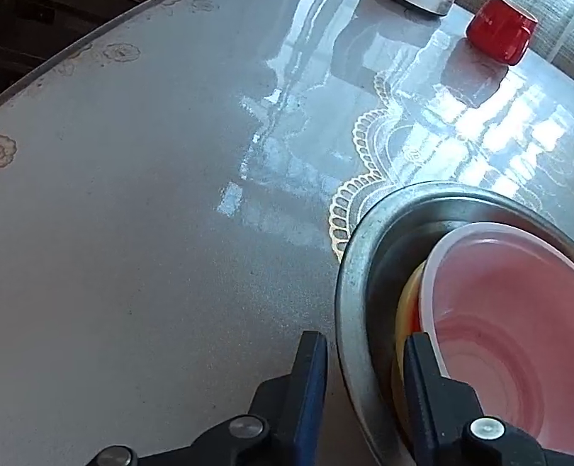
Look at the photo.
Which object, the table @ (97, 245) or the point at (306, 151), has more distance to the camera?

the point at (306, 151)

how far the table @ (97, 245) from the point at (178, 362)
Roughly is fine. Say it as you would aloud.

six centimetres

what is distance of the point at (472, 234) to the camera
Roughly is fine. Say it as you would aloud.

sixteen centimetres

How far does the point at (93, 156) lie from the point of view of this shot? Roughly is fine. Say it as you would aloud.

twenty centimetres

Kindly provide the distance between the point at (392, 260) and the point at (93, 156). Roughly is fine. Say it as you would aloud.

fifteen centimetres

